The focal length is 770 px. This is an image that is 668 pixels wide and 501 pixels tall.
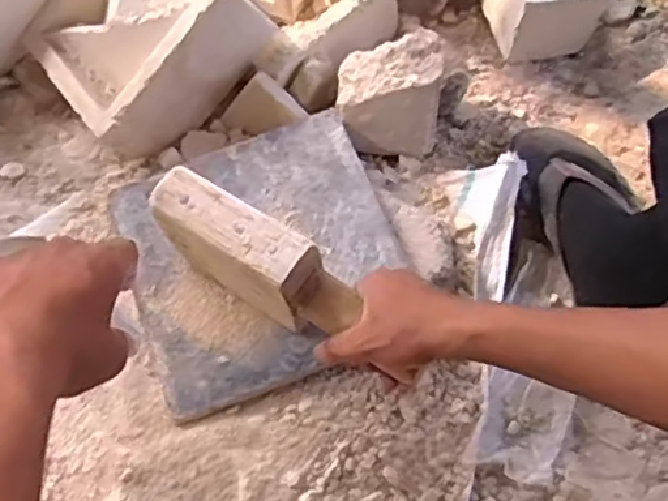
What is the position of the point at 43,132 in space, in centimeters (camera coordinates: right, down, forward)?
(-32.0, -13.0, 86.0)

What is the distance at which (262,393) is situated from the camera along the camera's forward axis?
26.66 inches

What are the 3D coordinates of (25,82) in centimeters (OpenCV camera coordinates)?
(-35.3, -19.2, 89.2)

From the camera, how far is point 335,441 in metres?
0.66

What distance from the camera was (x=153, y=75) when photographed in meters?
0.76

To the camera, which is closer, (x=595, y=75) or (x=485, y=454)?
(x=485, y=454)

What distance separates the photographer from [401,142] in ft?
2.63

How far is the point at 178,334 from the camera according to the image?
27.18 inches

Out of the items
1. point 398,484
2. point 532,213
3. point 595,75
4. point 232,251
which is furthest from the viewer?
point 595,75

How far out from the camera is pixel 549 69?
0.90 meters

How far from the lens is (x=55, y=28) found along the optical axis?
0.86 metres

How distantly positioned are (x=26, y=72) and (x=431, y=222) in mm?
503

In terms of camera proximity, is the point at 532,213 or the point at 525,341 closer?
the point at 525,341

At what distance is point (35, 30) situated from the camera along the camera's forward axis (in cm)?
85.5

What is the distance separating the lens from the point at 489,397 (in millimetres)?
713

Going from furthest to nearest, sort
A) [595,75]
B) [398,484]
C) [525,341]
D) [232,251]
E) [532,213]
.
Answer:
[595,75] > [532,213] > [398,484] > [232,251] > [525,341]

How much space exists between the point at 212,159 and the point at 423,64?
0.23 m

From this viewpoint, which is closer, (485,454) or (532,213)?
(485,454)

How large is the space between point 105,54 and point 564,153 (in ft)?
1.62

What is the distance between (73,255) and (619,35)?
0.73m

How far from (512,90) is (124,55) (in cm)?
43.0

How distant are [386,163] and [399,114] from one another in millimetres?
67

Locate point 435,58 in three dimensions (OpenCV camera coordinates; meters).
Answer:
(0.103, -0.197, 0.786)
